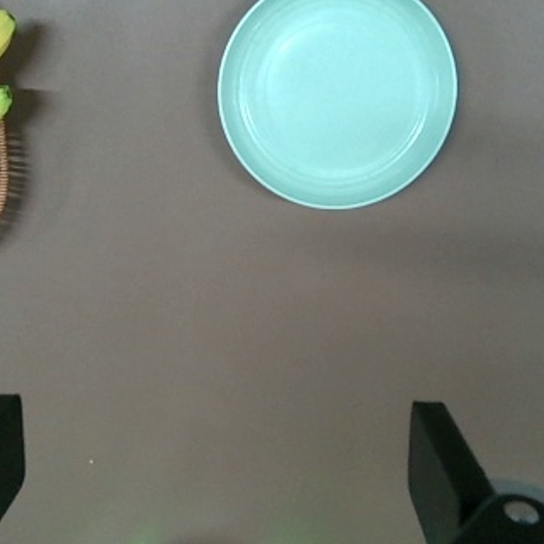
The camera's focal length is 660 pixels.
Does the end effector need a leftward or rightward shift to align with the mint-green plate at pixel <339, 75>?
Relative to the gripper, the mint-green plate at pixel <339, 75> is on the right.

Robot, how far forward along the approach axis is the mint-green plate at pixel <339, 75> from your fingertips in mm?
Only counting the approach direction, the mint-green plate at pixel <339, 75> is forward of the fingertip plane by 418 millimetres.

